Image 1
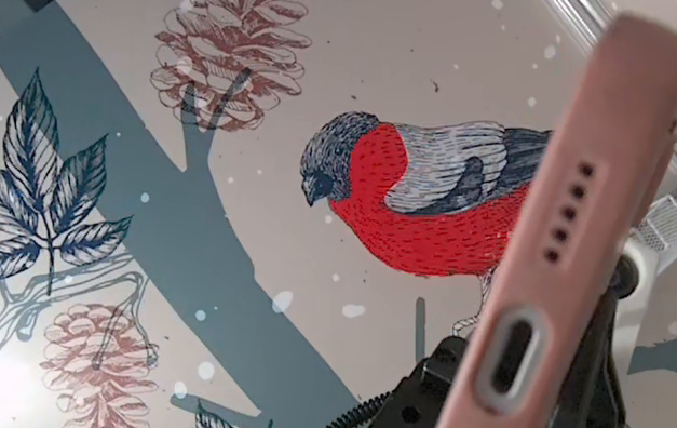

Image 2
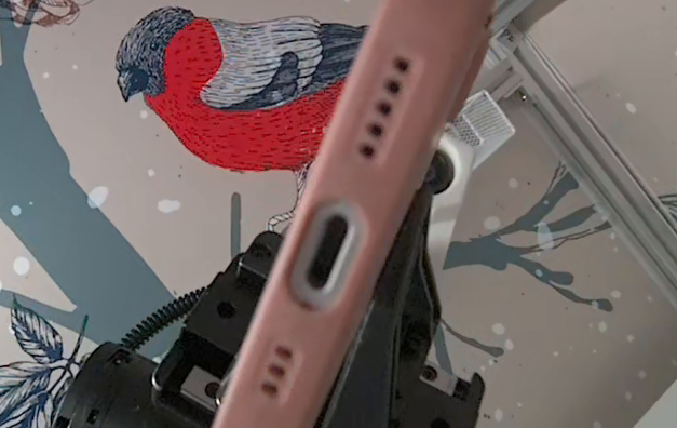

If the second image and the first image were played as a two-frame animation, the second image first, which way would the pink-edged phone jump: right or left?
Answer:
right
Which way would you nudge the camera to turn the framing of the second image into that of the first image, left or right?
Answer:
left
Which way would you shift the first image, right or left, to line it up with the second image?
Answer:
left
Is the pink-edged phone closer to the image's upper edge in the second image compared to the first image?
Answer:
yes
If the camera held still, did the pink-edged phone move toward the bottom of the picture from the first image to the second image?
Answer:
no
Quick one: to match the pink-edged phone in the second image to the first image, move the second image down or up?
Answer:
down
